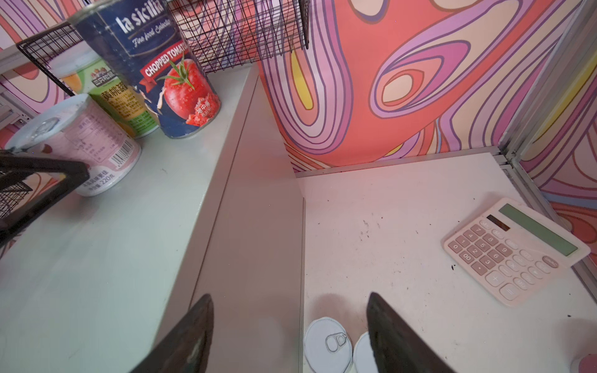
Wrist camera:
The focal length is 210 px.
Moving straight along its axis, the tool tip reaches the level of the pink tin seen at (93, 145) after 128mm.
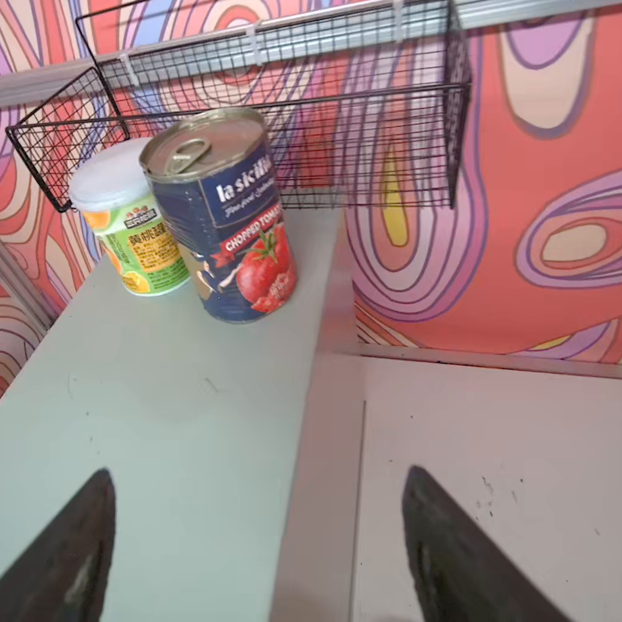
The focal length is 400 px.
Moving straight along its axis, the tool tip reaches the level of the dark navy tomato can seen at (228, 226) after 146mm.
